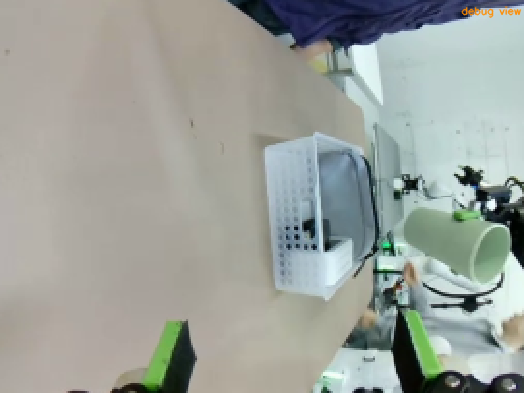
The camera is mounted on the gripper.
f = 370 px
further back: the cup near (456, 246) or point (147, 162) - the cup near (456, 246)
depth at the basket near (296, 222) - 48cm
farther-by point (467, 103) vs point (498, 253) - 269cm
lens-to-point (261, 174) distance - 48cm
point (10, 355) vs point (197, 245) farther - point (197, 245)
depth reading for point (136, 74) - 29cm
